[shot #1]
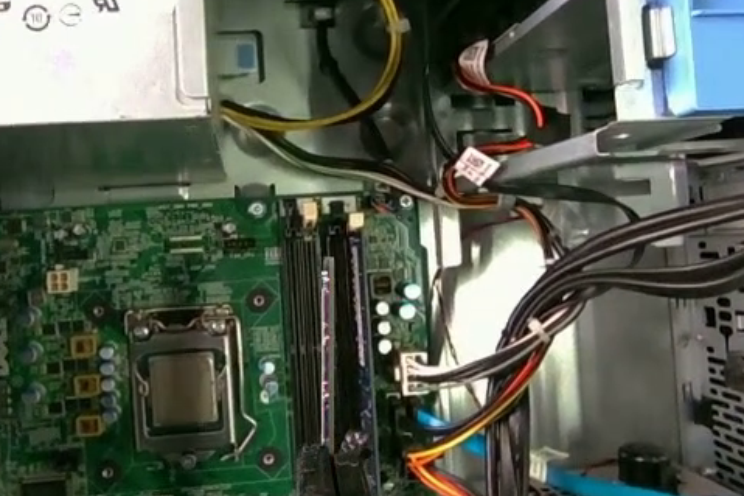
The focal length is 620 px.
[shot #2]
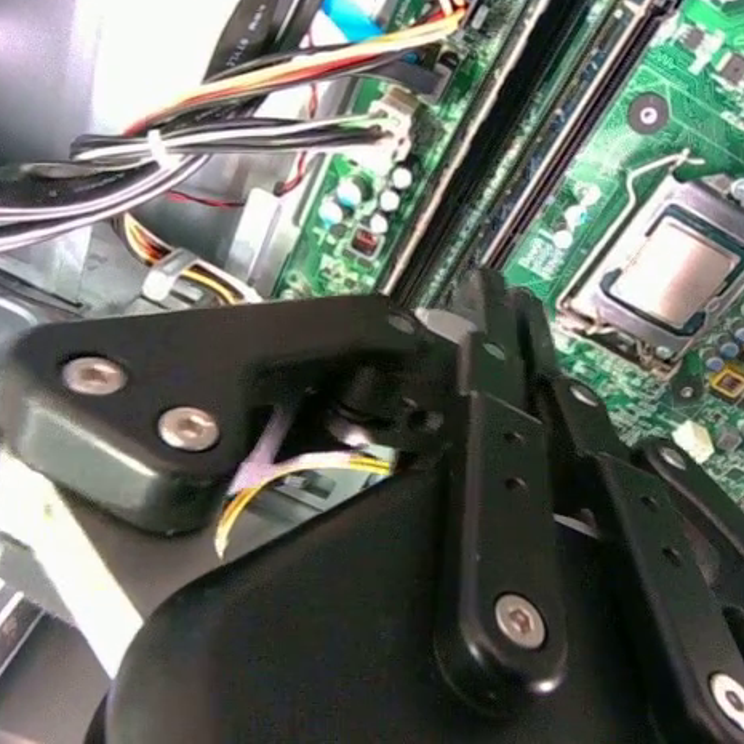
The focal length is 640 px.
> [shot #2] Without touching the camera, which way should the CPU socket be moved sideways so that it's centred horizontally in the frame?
left
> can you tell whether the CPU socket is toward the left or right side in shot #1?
left
